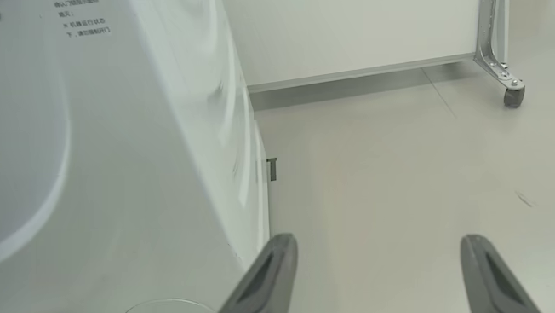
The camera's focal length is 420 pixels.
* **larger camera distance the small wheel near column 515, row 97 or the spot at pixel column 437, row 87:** the spot at pixel column 437, row 87
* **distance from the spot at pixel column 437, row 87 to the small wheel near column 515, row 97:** 0.202 metres
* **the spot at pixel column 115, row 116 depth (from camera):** 0.351 metres
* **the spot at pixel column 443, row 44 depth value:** 1.010 metres
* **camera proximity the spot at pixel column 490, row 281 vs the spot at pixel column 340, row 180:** the spot at pixel column 490, row 281
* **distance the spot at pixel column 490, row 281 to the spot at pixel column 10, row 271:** 0.473 metres
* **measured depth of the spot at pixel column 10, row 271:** 0.435 metres
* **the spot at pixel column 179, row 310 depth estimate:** 0.491 metres
